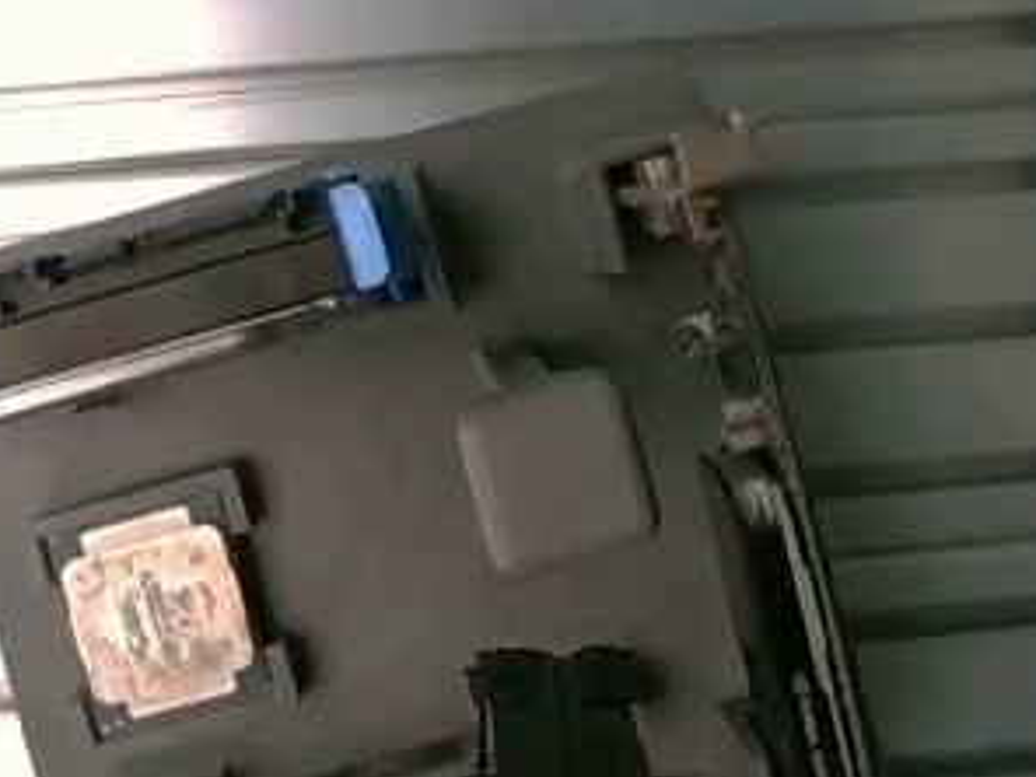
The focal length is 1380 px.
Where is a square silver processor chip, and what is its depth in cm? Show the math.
Position in the image: (155, 593)
Opposite edges: (133, 522), (182, 704)
Span in the image = √((182 − 133)² + (704 − 522)²) = 188 px
Physical span ≈ 4.8 cm
Distance = focal length × physical span / span in the image = 1380 × 4.8 / 188 = 35.2 cm
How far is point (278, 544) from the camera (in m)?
0.36
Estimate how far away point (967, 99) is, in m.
0.38
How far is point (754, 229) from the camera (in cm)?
37.6
